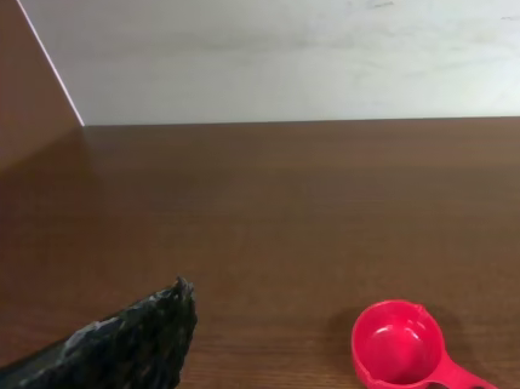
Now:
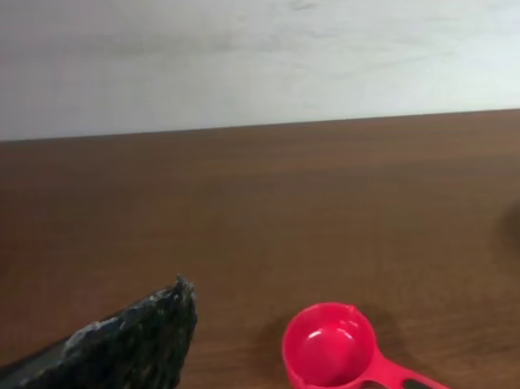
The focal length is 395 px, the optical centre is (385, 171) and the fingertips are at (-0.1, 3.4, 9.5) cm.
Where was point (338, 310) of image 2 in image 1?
[407, 309]
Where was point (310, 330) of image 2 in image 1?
[379, 325]
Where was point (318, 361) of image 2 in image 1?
[386, 357]
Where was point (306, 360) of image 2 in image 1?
[373, 355]
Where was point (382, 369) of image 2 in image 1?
[449, 372]
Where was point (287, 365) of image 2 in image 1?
[356, 357]
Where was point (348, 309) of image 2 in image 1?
[416, 308]
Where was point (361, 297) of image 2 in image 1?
[428, 298]
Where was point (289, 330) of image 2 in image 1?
[357, 323]
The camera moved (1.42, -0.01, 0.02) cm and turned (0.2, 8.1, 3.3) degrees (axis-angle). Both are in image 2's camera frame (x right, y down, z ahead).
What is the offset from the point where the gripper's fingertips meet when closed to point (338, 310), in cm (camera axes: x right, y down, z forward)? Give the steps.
Match in image 1: (407, 309)
Lens distortion: small
With the camera's turn undone = (407, 309) rotated by (-0.2, -8.1, -3.3) degrees = (359, 311)
Shift in x = 359 - 338 = 21 px
Pixels from centre = 359 - 385 = -26 px
Depth = (focal length * move right - pixels from centre * move ahead) / shift = (395 * 1.42 - (-26) * 0.02) / 21 = (560.9 - (-0.52)) / 21 = 561.42 / 21 = 26.7 cm
Right of the camera = (x - centre x) * depth / focal length = (338 - 385) * 26.7 / 395 = -3.2 cm
Down from the camera = (y - centre y) * depth / focal length = (310 - 171) * 26.7 / 395 = 9.4 cm
Offset = (right, down, depth) - fingertips = (-3.2, 9.4, 26.7) - (-0.1, 3.4, 9.5) = (-3.1, 6.0, 17.2) cm
Is that point where the fingertips would close? no
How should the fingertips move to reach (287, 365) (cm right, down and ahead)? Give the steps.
Match in image 1: (356, 357)
Lens distortion: small
With the camera's turn undone = (356, 357) rotated by (-0.2, -8.1, -3.3) degrees = (310, 365)
Shift in x = 310 - 287 = 23 px
Pixels from centre = 310 - 385 = -75 px
Depth = (focal length * move right - pixels from centre * move ahead) / shift = (395 * 1.42 - (-75) * 0.02) / 23 = (560.9 - (-1.5)) / 23 = 562.4 / 23 = 24.5 cm
Right of the camera = (x - centre x) * depth / focal length = (287 - 385) * 24.5 / 395 = -6.1 cm
Down from the camera = (y - centre y) * depth / focal length = (365 - 171) * 24.5 / 395 = 12.0 cm
Offset = (right, down, depth) - fingertips = (-6.1, 12.0, 24.5) - (-0.1, 3.4, 9.5) = (-6.0, 8.6, 15.0) cm
Is that point where the fingertips would close? no
